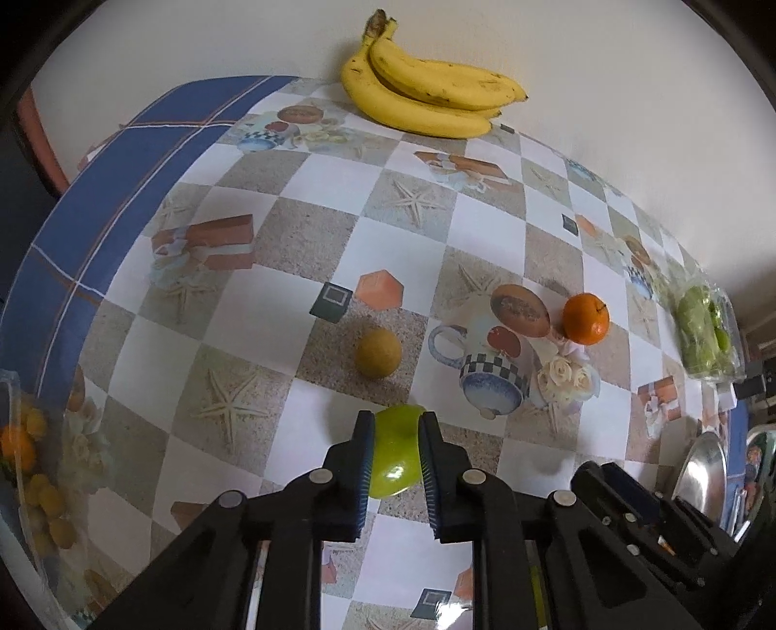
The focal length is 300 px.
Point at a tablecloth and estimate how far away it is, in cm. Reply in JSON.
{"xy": [485, 223], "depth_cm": 22.5}
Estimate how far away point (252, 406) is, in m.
0.15
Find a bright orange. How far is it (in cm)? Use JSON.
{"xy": [586, 318], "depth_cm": 18.1}
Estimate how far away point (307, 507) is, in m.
0.06
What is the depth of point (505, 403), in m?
0.18
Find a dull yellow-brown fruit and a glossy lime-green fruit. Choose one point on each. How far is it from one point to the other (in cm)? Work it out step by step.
Dull yellow-brown fruit: pixel (377, 357), depth: about 15.5 cm
Glossy lime-green fruit: pixel (396, 451), depth: about 12.3 cm
Gap in the image plane: about 4.0 cm
Depth gap = 15.5 - 12.3 = 3.2 cm
Total distance = sqrt(gap in the image plane^2 + depth gap^2) = sqrt(4.0^2 + 3.2^2) = 5.1 cm
